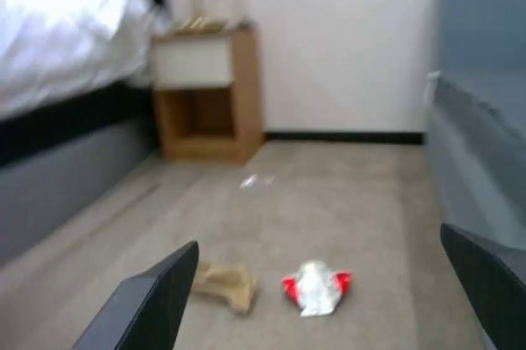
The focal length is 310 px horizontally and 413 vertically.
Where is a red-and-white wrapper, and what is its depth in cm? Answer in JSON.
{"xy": [316, 288], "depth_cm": 65.8}
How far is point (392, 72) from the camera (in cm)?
141.1
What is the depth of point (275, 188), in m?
1.176
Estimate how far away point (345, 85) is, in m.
1.480
